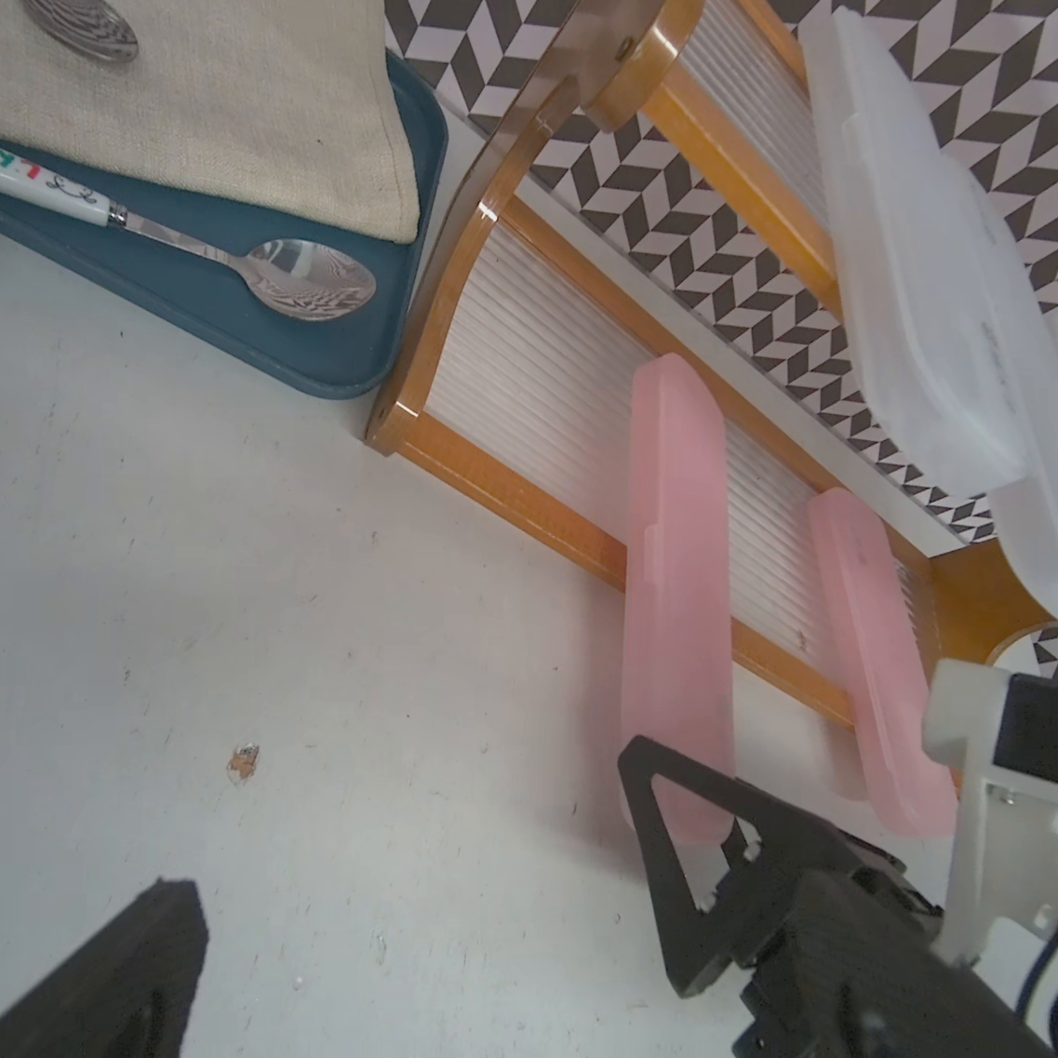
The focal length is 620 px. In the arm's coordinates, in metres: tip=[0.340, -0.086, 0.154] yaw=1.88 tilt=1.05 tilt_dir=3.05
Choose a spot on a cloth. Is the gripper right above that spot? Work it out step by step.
Cloth: pixel (249, 106)
Going straight down, the gripper lands at: (219, 878)
Error right in the picture ≈ -0.042 m (as if seen from straight overhead; perspective puts the point's pixel right of the landing spot)
Error up in the picture ≈ 0.293 m
Picture right, in the arm's axes = (cos(yaw), sin(yaw)) = (cos(1.88), sin(1.88)) = (-0.304, 0.953)
Picture up, in the arm's axes = (-sin(yaw), cos(yaw)) = (-0.953, -0.304)
Move = error right × picture right + error up × picture up = -0.042 × (-0.304, 0.953) + 0.293 × (-0.953, -0.304) = (-0.266, -0.129) m
Target = tip + move = (0.340, -0.086) + (-0.266, -0.129) = (0.074, -0.215) m
Distance to move = √((-0.266)² + (-0.129)²) = 0.296 m
Lined up (within 0.02 m)? 0.296 ≥ 0.02, so no
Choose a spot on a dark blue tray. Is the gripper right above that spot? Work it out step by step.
Dark blue tray: pixel (330, 357)
Going straight down, the gripper lands at: (219, 878)
Error right in the picture ≈ 0.014 m
Error up in the picture ≈ 0.194 m
Picture right, in the arm's axes = (cos(yaw), sin(yaw)) = (cos(1.88), sin(1.88)) = (-0.304, 0.953)
Picture up, in the arm's axes = (-sin(yaw), cos(yaw)) = (-0.953, -0.304)
Move = error right × picture right + error up × picture up = 0.014 × (-0.304, 0.953) + 0.194 × (-0.953, -0.304) = (-0.189, -0.046) m
Target = tip + move = (0.340, -0.086) + (-0.189, -0.046) = (0.151, -0.132) m
Distance to move = √((-0.189)² + (-0.046)²) = 0.195 m
Lined up (within 0.02 m)? 0.195 ≥ 0.02, so no
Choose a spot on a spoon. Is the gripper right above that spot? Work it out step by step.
Spoon: pixel (305, 280)
Going straight down, the gripper lands at: (219, 878)
Error right in the picture ≈ -0.006 m (as if seen from straight overhead; perspective puts the point's pixel right of the landing spot)
Error up in the picture ≈ 0.215 m
Picture right, in the arm's axes = (cos(yaw), sin(yaw)) = (cos(1.88), sin(1.88)) = (-0.304, 0.953)
Picture up, in the arm's axes = (-sin(yaw), cos(yaw)) = (-0.953, -0.304)
Move = error right × picture right + error up × picture up = -0.006 × (-0.304, 0.953) + 0.215 × (-0.953, -0.304) = (-0.203, -0.071) m
Target = tip + move = (0.340, -0.086) + (-0.203, -0.071) = (0.137, -0.157) m
Distance to move = √((-0.203)² + (-0.071)²) = 0.215 m
Lined up (within 0.02 m)? 0.215 ≥ 0.02, so no
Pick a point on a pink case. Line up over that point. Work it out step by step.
Pink case: pixel (677, 559)
Going straight down, the gripper lands at: (219, 878)
Error right in the picture ≈ 0.179 m
Error up in the picture ≈ 0.127 m
Picture right, in the arm's axes = (cos(yaw), sin(yaw)) = (cos(1.88), sin(1.88)) = (-0.304, 0.953)
Picture up, in the arm's axes = (-sin(yaw), cos(yaw)) = (-0.953, -0.304)
Move = error right × picture right + error up × picture up = 0.179 × (-0.304, 0.953) + 0.127 × (-0.953, -0.304) = (-0.175, 0.132) m
Target = tip + move = (0.340, -0.086) + (-0.175, 0.132) = (0.165, 0.046) m
Distance to move = √((-0.175)² + 0.132²) = 0.219 m
Lined up before the move (within 0.02 m)? 0.219 ≥ 0.02, so no
